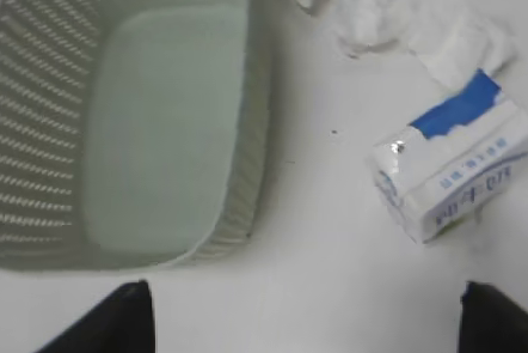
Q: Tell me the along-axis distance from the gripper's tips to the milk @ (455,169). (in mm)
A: Close to 134 millimetres.
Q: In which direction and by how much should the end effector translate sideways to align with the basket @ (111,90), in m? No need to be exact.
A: Close to 0.13 metres to the left.
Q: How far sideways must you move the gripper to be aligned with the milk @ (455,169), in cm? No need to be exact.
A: 7 centimetres to the right, more or less.
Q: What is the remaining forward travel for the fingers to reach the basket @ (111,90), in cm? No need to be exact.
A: Something like 31 centimetres.
